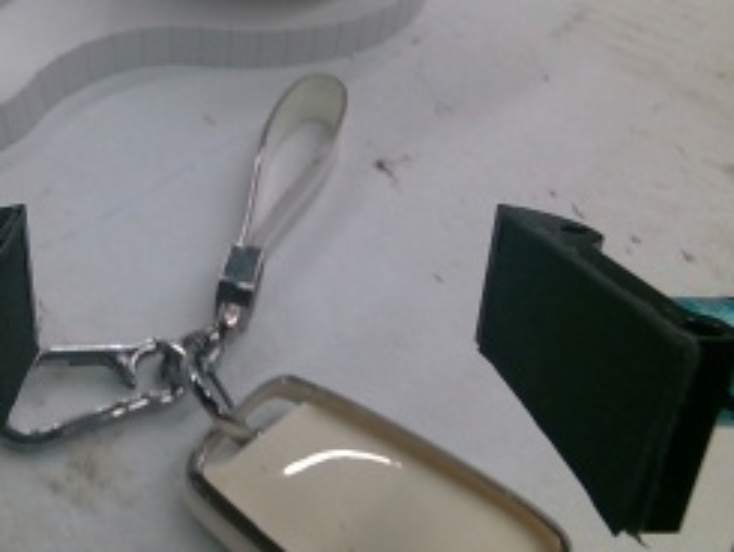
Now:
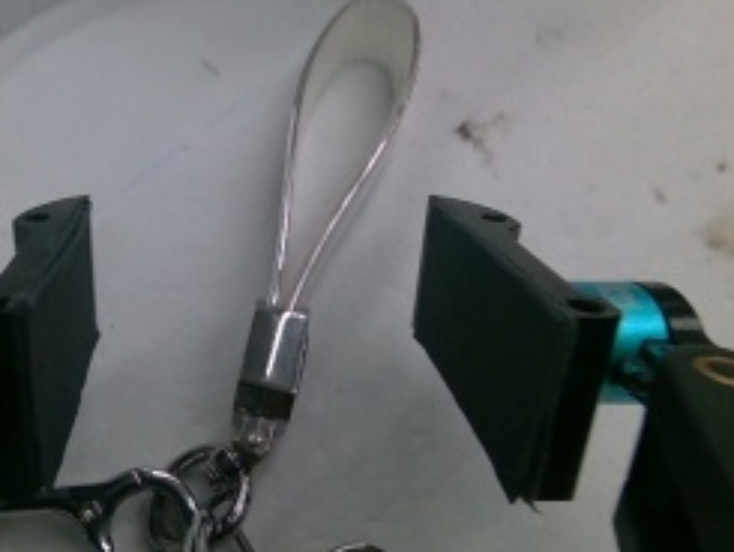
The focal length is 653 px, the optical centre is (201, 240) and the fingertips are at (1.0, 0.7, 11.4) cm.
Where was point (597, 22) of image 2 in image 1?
[478, 103]
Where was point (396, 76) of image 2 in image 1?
[332, 127]
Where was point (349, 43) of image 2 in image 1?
[304, 107]
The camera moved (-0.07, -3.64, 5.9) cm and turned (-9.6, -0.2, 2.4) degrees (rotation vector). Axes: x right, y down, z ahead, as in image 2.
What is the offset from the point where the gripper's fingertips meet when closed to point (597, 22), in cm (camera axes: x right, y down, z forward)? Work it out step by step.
Same point in image 1: (478, 103)
Lens distortion: small
With the camera's turn undone = (478, 103) rotated by (9.6, 0.2, -2.4) degrees = (487, -29)
Shift in x = 487 - 597 = -110 px
Pixels from centre = 487 - 201 = 286 px
Depth = (focal length * move right - pixels from centre * move ahead) / shift = (653 * (-0.07) - 286 * 5.9) / (-110) = (-45.71 - 1687.4) / (-110) = -1733.11 / (-110) = 15.8 cm
Right of the camera = (x - centre x) * depth / focal length = (597 - 201) * 15.8 / 653 = 9.6 cm
Down from the camera = (y - centre y) * depth / focal length = (22 - 240) * 15.8 / 653 = -5.3 cm
Offset = (right, down, depth) - fingertips = (9.6, -5.3, 15.8) - (1.0, 0.7, 11.4) = (8.6, -6.0, 4.4) cm
Between the fingers? no
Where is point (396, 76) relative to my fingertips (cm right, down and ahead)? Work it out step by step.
Same point in image 1: (332, 127)
Lens distortion: small
With the camera's turn undone = (332, 127) rotated by (9.6, 0.2, -2.4) degrees = (333, 4)
Shift in y = 4 - 76 = -72 px
Pixels from centre = 4 - 240 = -236 px
Depth = (focal length * move down - pixels from centre * move ahead) / shift = (653 * (-3.64) - (-236) * 5.9) / (-72) = (-2376.92 - (-1392.4)) / (-72) = -984.52 / (-72) = 13.7 cm
Right of the camera = (x - centre x) * depth / focal length = (396 - 201) * 13.7 / 653 = 4.1 cm
Down from the camera = (y - centre y) * depth / focal length = (76 - 240) * 13.7 / 653 = -3.4 cm
Offset = (right, down, depth) - fingertips = (4.1, -3.4, 13.7) - (1.0, 0.7, 11.4) = (3.1, -4.1, 2.3) cm
Between the fingers? no
